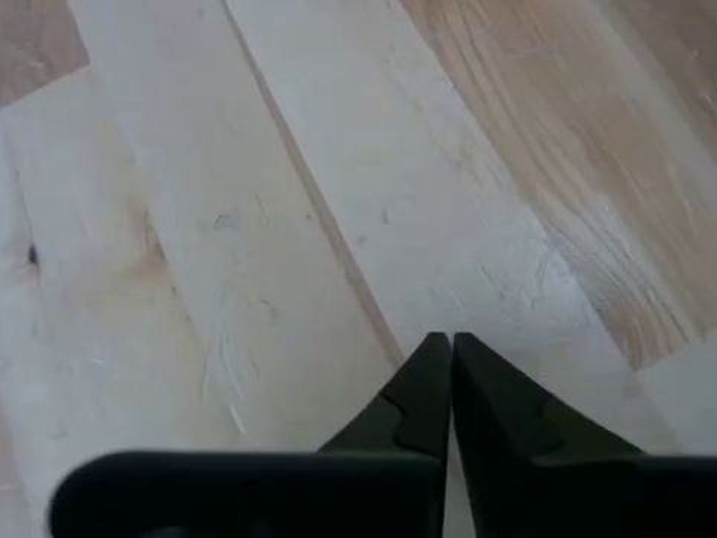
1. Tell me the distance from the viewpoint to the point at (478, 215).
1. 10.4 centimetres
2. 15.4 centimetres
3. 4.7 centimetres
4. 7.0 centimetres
1
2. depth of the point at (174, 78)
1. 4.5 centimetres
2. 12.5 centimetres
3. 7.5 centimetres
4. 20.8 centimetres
2
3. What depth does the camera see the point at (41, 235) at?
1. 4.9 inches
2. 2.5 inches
1
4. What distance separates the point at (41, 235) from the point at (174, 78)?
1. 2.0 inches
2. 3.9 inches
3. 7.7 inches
1
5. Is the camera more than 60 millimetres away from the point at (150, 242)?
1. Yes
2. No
1
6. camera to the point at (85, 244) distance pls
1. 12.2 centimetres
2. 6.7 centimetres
1
